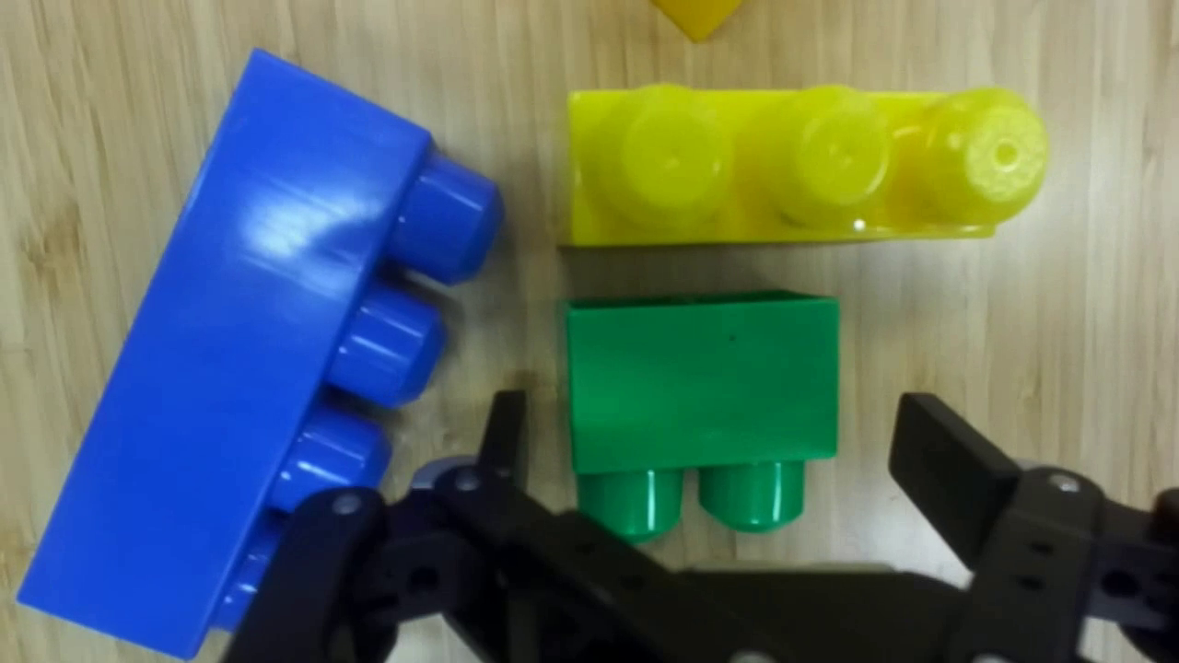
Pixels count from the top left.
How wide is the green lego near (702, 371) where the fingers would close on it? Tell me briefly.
Width-wise, the green lego near (702, 371) comes in at 6.0 centimetres.
